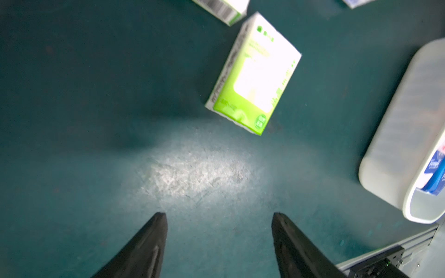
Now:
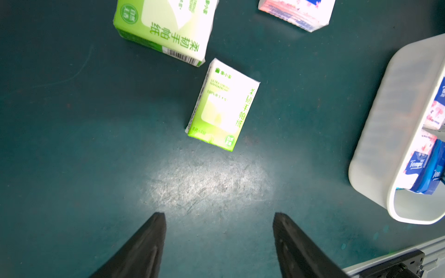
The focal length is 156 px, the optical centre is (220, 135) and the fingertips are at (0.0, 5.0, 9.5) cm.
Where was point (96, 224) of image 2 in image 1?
[81, 217]
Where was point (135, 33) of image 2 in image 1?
out of view
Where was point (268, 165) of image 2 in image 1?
[286, 156]
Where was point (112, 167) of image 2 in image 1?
[109, 144]
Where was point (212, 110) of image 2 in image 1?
[247, 80]
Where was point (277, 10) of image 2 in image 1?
out of view
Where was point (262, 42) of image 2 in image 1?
[301, 10]
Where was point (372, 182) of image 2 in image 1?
[387, 180]
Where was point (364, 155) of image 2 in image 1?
[380, 152]
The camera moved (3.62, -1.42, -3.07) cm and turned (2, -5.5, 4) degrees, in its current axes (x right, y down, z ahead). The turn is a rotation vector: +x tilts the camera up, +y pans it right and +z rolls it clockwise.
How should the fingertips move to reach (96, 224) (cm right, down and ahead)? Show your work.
Match in image 1: (81, 217)
Lens distortion: small
Without the rotation = (81, 217) rotated by (-2, 5.5, -4) degrees = (109, 226)
Parallax in x = 109 − 96 = 13 px
Pixels from centre = 109 − 220 = -111 px
Depth = (focal length × move right − pixels from centre × move ahead) ÷ parallax = (156 × 3.62 − (-111) × (-3.07)) ÷ 13 = (564.72 − 340.77) ÷ 13 = 223.95 ÷ 13 = 17.2 cm
Right of the camera ≈ -13.8 cm
Down from the camera ≈ 9.3 cm
Offset = (right, down, depth) − fingertips = (-13.8, 9.3, 17.2) − (0.0, 5.0, 9.5) = (-13.8, 4.3, 7.7) cm
Between the fingers? no
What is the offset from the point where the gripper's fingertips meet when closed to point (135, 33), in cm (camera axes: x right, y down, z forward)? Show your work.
Match in image 1: out of view, so can't triangulate
Depth by eye ≈ 12.2 cm
Right of the camera ≈ -6.7 cm
Down from the camera ≈ -7.5 cm
Offset = (right, down, depth) − fingertips = (-6.7, -7.5, 12.2) − (0.0, 5.0, 9.5) = (-6.7, -12.5, 2.7) cm
Between the fingers? no
